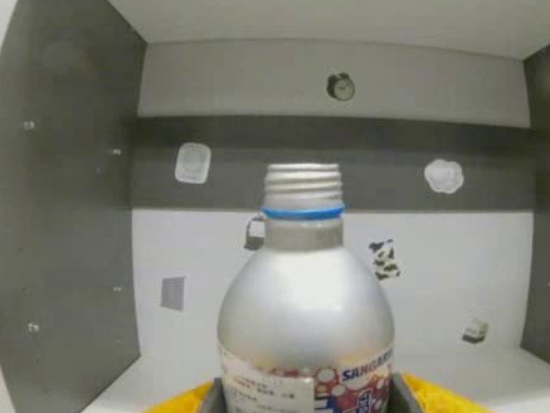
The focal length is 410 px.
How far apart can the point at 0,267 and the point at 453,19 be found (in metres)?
0.46

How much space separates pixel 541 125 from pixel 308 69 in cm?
29.1

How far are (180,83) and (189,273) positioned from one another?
0.24 metres

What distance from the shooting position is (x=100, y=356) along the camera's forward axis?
0.34 metres

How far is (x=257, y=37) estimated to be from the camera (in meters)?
0.42

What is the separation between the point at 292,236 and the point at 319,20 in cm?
34.9

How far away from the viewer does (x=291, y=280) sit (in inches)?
4.42

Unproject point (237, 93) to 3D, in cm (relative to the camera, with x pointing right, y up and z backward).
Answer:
(-4.4, 14.1, -43.0)

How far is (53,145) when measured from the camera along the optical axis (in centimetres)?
27.1

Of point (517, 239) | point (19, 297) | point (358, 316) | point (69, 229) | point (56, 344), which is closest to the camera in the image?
point (358, 316)

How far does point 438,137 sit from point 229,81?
0.25m

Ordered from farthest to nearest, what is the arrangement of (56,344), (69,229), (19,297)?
(69,229) > (56,344) > (19,297)

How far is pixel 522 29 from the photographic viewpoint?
1.110 feet

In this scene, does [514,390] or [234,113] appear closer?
[514,390]

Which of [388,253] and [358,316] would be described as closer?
[358,316]

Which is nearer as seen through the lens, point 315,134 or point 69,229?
point 69,229

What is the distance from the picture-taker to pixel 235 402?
114 mm

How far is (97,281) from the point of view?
351mm

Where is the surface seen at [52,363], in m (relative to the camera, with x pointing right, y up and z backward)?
(-0.175, -0.135, -0.254)

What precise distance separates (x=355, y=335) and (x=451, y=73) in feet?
1.42

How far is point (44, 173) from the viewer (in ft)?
0.86

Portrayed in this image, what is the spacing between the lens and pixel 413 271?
1.401ft

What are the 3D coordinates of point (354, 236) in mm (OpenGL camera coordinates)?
(86, -37, -429)
